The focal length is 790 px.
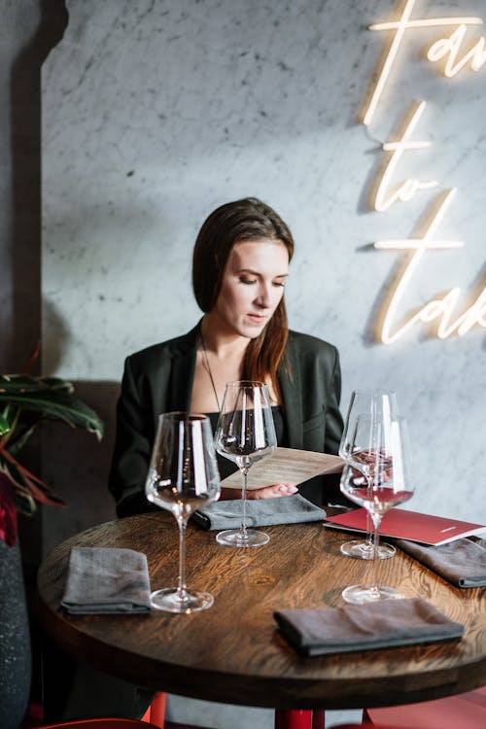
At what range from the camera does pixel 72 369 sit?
2.77 meters

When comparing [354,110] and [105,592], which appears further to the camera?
[354,110]

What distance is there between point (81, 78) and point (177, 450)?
187 centimetres

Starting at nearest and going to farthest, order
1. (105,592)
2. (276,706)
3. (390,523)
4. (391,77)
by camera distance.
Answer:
1. (276,706)
2. (105,592)
3. (390,523)
4. (391,77)

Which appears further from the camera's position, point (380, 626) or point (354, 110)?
point (354, 110)

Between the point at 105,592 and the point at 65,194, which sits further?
the point at 65,194

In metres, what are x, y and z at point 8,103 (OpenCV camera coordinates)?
(-0.83, -0.92, 2.81)

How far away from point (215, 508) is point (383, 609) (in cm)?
59

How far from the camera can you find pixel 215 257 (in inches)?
93.8

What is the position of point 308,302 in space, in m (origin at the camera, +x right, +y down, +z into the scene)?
(0.22, -0.20, 2.63)

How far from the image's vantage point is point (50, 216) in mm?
2721

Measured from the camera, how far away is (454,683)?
3.56 ft

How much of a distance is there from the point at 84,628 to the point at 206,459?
1.01 feet

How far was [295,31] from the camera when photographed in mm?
2531

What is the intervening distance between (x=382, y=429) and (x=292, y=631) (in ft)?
1.26

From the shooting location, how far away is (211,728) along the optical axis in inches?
108

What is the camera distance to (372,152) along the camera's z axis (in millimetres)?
2533

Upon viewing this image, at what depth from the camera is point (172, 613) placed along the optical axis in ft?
4.05

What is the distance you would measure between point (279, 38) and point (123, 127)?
0.59 meters

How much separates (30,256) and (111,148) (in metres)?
0.51

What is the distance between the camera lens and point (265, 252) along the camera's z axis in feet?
7.71

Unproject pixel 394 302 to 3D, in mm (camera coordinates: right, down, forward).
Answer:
(480, -196, 2520)

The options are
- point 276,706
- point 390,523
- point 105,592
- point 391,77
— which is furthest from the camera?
point 391,77
